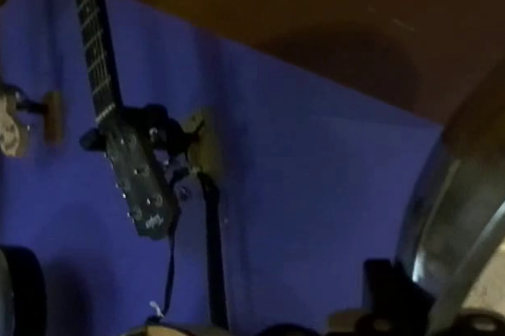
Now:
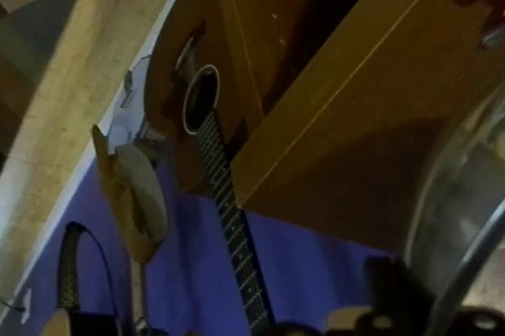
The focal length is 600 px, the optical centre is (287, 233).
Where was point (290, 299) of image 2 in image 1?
[147, 75]
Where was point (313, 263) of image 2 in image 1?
[179, 32]
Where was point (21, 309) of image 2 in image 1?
out of view
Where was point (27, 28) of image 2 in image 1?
out of view
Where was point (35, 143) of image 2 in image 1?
out of view
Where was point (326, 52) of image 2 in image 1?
out of view
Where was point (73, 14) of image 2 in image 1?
out of view
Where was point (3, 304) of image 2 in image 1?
out of view
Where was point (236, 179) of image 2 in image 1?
out of view
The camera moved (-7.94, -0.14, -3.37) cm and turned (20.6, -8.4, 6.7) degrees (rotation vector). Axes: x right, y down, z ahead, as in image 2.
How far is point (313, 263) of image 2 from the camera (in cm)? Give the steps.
In image 1: (179, 32)
Lens distortion: small
With the camera's turn undone = (179, 32) rotated by (-20.6, 8.4, -6.7) degrees = (263, 264)
Shift in x = 263 - 313 = -50 px
Pixels from centre = 263 - 287 = -24 px
Depth = (focal length · move right - pixels from centre · move ahead) / shift = (600 · (-7.94) - (-24) · (-3.37)) / (-50) = (-4764 - 80.88) / (-50) = -4844.88 / (-50) = 96.9 cm
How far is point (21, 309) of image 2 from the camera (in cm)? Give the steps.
In image 1: out of view, so can't triangulate
Estimated depth ≈ 256.6 cm
